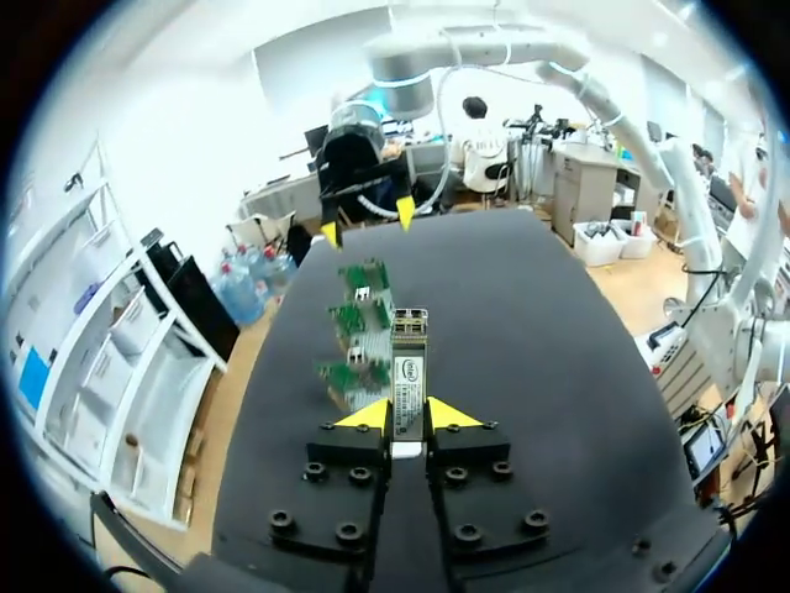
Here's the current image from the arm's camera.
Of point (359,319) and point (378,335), point (359,319) is higher.
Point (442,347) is 0 cm above the table.
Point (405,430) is 20 cm above the table.
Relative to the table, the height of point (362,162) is 26 cm.
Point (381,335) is 10 cm above the table.
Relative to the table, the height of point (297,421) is 0 cm.
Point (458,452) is 23 cm above the table.
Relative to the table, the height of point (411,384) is 22 cm.
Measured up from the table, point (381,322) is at 12 cm.
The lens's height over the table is 32 cm.
